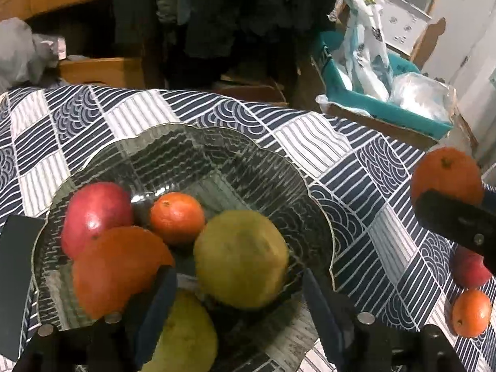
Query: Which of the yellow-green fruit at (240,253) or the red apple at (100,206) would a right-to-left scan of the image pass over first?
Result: the yellow-green fruit
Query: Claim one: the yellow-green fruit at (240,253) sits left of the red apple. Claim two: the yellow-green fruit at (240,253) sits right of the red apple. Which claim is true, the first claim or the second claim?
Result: the second claim
